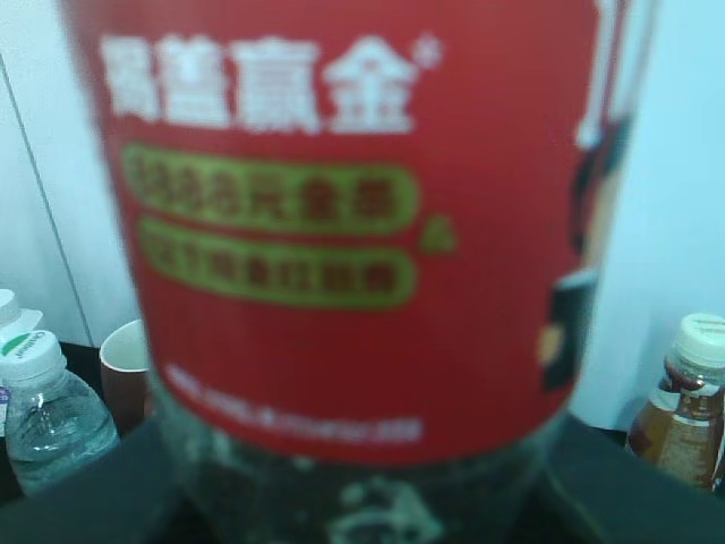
From where the picture was taken, pixel (658, 23) is about 35.4 centimetres away.
